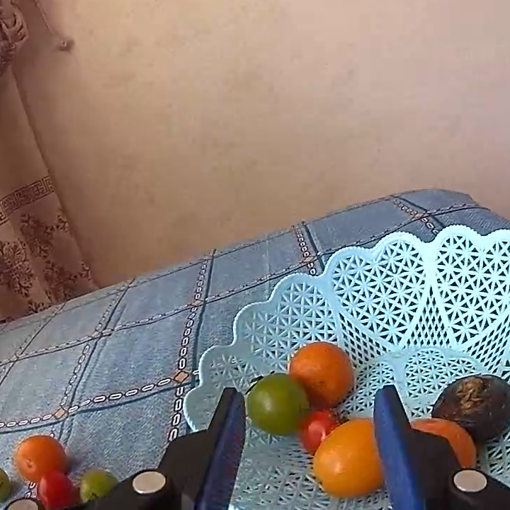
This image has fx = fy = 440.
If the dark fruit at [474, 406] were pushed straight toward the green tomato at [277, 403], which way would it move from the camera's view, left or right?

left

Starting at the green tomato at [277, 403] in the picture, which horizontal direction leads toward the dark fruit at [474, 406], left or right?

right

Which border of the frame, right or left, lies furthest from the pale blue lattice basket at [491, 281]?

left

